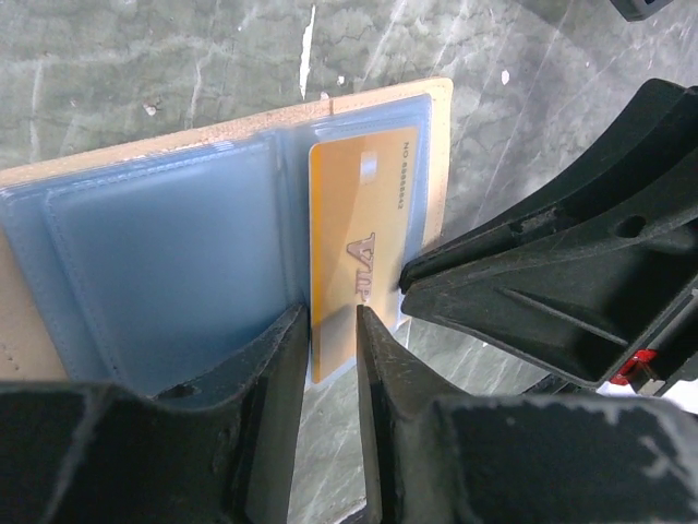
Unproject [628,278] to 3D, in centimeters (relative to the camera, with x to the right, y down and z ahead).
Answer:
(10.0, 0.5, 15.0)

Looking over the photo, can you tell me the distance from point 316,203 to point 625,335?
119 millimetres

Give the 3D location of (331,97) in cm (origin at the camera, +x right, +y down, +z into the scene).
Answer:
(-0.5, -5.3, 13.6)

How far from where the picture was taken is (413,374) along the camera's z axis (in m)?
0.086

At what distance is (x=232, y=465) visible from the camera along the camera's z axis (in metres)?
0.060

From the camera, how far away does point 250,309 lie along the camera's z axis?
130mm

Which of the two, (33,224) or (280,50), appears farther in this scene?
(280,50)

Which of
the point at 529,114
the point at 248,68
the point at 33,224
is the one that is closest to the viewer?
the point at 33,224

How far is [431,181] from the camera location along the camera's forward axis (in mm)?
178

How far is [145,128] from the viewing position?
10.2 cm

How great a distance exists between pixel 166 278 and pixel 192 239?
12 millimetres

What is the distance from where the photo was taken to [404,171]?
6.17 inches

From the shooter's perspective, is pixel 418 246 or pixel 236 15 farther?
pixel 418 246

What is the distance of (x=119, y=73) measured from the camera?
95 mm

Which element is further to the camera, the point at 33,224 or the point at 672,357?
the point at 672,357

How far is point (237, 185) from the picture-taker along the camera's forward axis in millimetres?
116

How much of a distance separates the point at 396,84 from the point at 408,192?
39 mm

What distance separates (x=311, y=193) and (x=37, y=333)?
0.076 meters

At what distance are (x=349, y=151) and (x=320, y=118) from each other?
0.015m

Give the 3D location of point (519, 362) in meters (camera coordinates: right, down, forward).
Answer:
(0.136, 0.078, 0.338)

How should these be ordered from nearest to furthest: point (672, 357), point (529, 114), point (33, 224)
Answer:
point (33, 224) < point (672, 357) < point (529, 114)

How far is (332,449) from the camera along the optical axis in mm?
196

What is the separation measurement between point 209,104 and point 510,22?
152 millimetres
